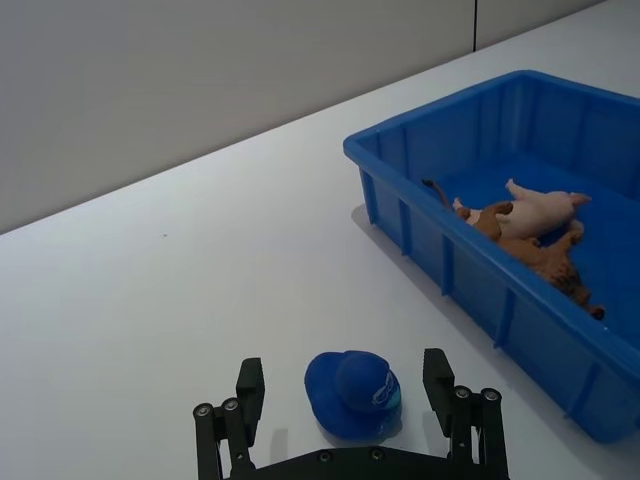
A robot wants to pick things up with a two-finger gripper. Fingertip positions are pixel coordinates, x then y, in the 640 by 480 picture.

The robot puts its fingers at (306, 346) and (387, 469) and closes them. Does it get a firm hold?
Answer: Yes

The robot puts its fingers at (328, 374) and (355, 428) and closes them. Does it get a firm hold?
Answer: No

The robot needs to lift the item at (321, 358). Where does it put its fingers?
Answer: [[296, 467], [398, 345]]

